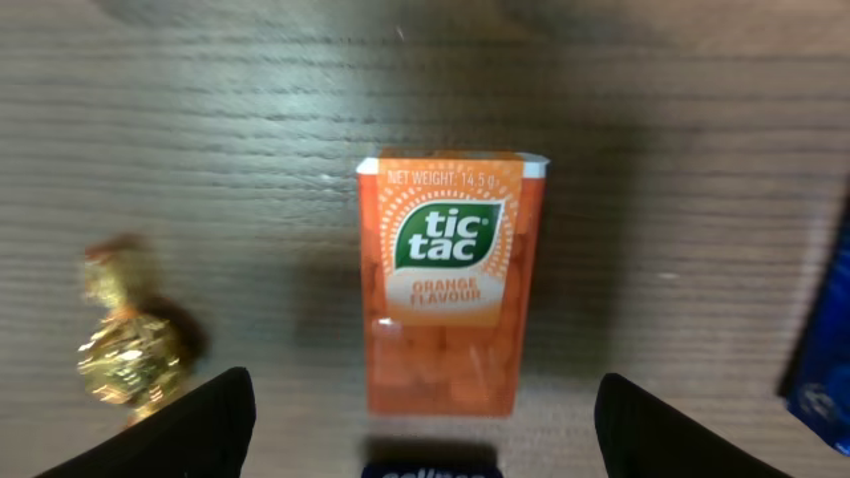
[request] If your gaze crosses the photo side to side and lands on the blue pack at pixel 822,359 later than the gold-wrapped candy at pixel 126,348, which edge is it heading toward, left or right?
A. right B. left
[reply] A. right
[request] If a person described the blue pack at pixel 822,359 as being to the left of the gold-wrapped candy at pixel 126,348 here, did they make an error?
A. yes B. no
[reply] A. yes
